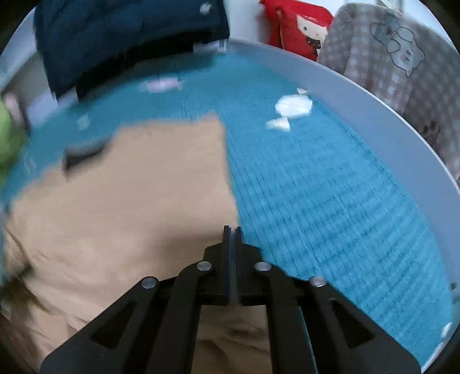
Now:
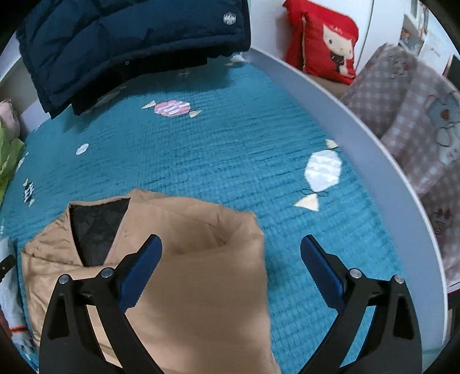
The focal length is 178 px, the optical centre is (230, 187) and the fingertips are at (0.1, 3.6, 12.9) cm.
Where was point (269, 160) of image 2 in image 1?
[244, 102]
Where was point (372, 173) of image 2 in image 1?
[342, 104]
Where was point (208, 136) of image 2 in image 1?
[192, 96]
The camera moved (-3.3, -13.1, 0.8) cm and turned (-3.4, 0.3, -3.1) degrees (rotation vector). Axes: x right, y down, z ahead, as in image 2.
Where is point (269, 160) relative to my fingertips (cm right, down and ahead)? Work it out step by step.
Same point in image 1: (244, 102)
Lens distortion: too large to triangulate
Depth by eye: about 28.5 cm
Right of the camera: about 6.5 cm
Down from the camera: about -4.4 cm
Offset = (right, down, depth) - fingertips = (6.5, -4.4, 28.5) - (0.1, 3.6, 12.9) = (6.4, -8.0, 15.6) cm
Between the fingers? no
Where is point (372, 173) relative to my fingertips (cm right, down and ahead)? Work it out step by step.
Same point in image 1: (342, 104)
Lens distortion: too large to triangulate
Depth by eye: about 23.1 cm
Right of the camera: about 24.3 cm
Down from the camera: about -2.3 cm
Offset = (right, down, depth) - fingertips = (24.3, -2.3, 23.1) - (0.1, 3.6, 12.9) = (24.2, -5.9, 10.2) cm
Between the fingers? no
